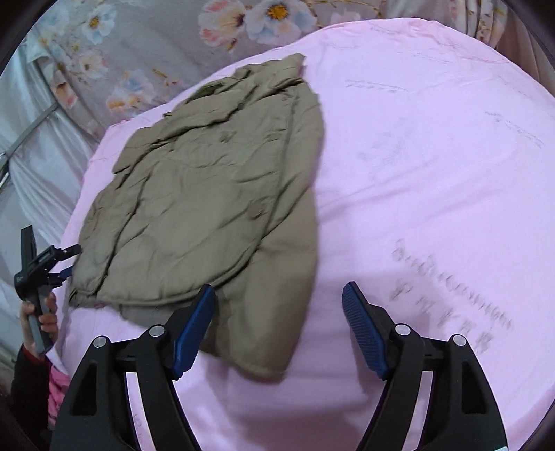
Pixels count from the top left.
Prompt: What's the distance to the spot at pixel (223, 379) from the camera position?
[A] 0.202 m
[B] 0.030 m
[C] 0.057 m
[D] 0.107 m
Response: [D]

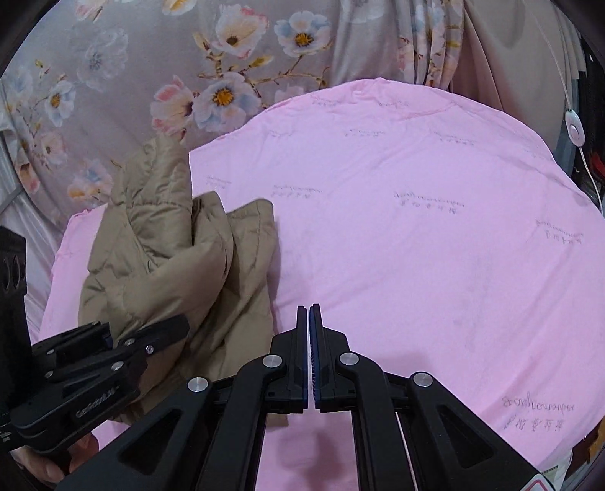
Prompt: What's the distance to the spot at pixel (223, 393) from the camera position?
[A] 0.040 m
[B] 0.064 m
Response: [B]

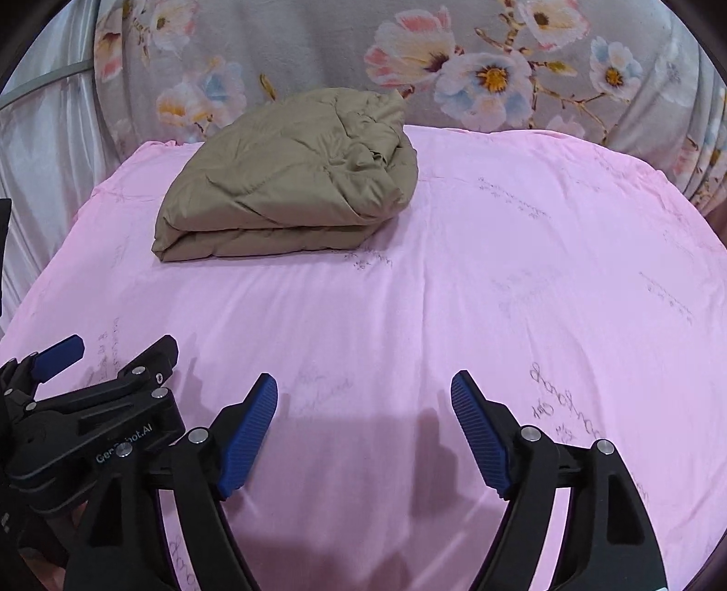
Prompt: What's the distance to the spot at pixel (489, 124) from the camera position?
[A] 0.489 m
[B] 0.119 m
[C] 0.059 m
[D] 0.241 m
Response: [A]

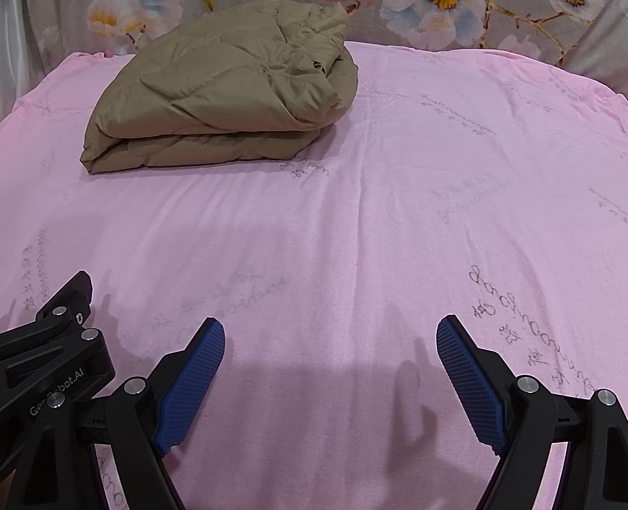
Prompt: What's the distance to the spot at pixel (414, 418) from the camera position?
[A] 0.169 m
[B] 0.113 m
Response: [B]

